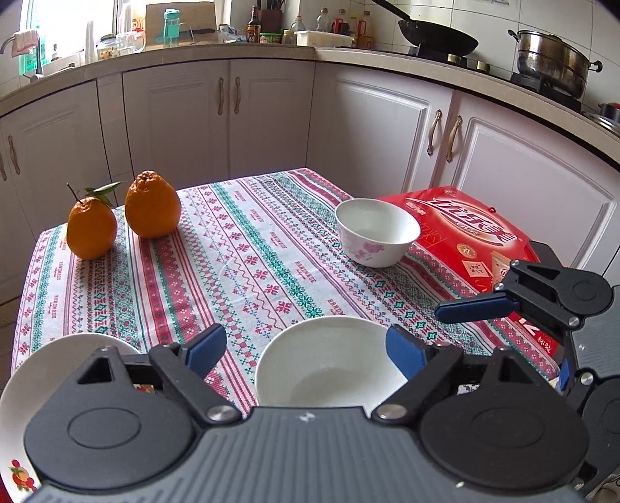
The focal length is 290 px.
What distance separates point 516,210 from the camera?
0.601m

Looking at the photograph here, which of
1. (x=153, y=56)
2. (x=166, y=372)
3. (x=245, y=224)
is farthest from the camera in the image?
(x=153, y=56)

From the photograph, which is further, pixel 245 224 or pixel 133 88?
pixel 133 88

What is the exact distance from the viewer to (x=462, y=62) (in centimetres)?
65.5

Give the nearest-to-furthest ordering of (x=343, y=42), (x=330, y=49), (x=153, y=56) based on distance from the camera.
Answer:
1. (x=153, y=56)
2. (x=330, y=49)
3. (x=343, y=42)

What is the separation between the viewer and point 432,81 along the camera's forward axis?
64.7 centimetres

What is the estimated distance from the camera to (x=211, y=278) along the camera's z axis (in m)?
0.318

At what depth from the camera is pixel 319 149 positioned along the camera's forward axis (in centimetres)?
119.1

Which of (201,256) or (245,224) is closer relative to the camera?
(201,256)

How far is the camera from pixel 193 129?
2.938 ft

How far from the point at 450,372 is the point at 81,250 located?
1.318 ft

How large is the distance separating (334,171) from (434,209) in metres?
0.698

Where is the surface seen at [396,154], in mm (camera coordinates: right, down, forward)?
(292, -347, 869)

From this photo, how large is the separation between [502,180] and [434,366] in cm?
75.1

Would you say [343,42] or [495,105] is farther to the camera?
[343,42]

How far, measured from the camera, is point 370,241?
312 mm

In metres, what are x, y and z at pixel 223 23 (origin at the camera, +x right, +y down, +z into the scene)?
(-0.424, -1.197, 1.046)

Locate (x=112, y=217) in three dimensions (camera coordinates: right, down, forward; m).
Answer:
(-0.260, -0.057, 0.319)

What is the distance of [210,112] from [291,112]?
0.351 m

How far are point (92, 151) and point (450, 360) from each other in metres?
1.050

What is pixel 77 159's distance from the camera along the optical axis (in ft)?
2.234

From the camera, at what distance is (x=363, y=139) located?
3.161ft

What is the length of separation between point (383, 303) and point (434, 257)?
0.130 m
